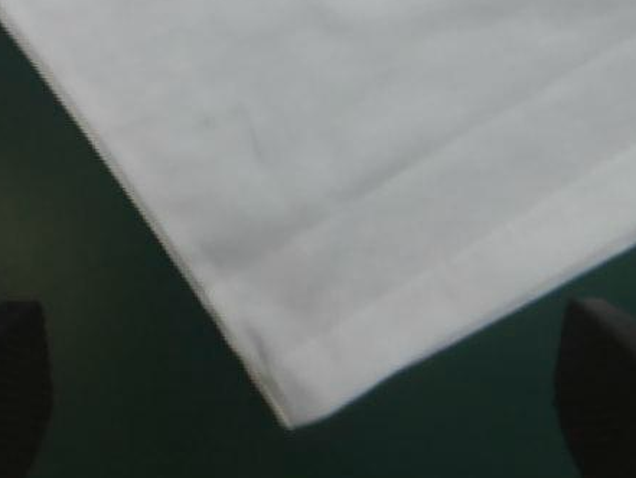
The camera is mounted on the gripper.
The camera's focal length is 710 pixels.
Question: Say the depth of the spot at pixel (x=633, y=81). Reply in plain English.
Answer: Seen from the camera, the spot at pixel (x=633, y=81) lies at a depth of 0.198 m.

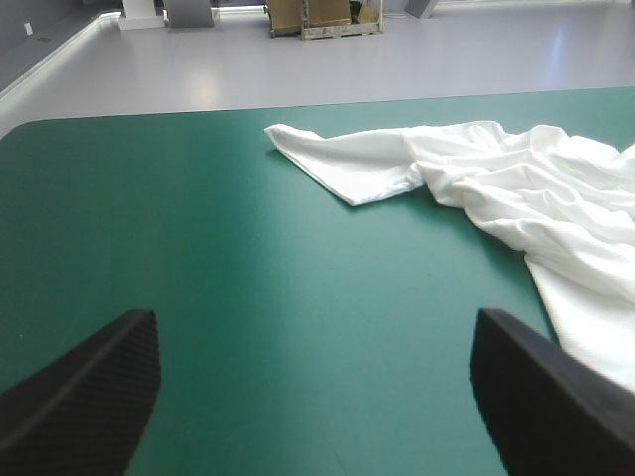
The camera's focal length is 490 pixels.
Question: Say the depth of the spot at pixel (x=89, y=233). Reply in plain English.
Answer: Seen from the camera, the spot at pixel (x=89, y=233) lies at a depth of 0.411 m.

